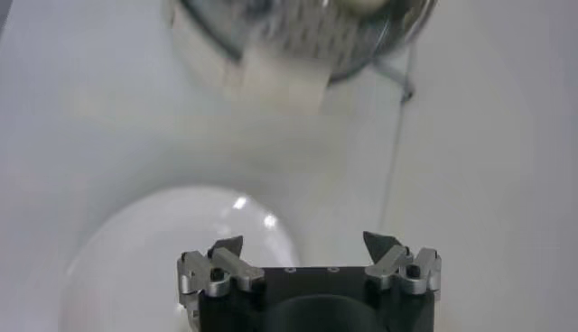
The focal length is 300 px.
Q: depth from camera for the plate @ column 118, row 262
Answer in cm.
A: That's 38.4 cm.
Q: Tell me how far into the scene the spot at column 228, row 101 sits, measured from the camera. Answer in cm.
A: Depth: 44.6 cm.
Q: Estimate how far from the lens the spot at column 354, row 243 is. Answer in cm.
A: That's 53.2 cm.
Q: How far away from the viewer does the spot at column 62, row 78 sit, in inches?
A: It's roughly 14.4 in from the lens.
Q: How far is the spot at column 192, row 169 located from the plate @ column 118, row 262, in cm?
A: They're about 15.4 cm apart.
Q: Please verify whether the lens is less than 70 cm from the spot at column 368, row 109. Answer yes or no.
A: yes
